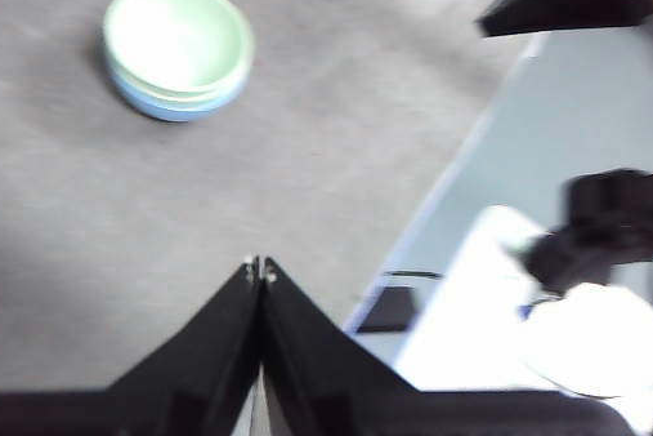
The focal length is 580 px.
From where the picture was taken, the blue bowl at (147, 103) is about 58.1 cm away.
